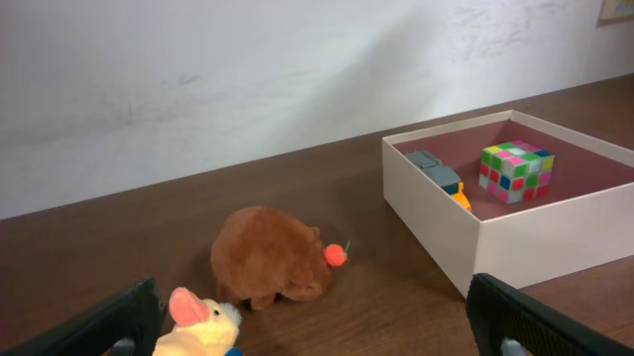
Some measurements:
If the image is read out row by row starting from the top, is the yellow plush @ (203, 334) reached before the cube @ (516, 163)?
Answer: no
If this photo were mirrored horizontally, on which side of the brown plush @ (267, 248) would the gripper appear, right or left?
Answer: left
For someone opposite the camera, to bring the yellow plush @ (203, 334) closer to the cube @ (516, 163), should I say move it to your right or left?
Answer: left
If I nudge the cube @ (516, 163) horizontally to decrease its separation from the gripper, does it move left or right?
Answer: left
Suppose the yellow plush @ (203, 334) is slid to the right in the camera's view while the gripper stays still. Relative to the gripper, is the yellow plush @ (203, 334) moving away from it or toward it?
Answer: toward it
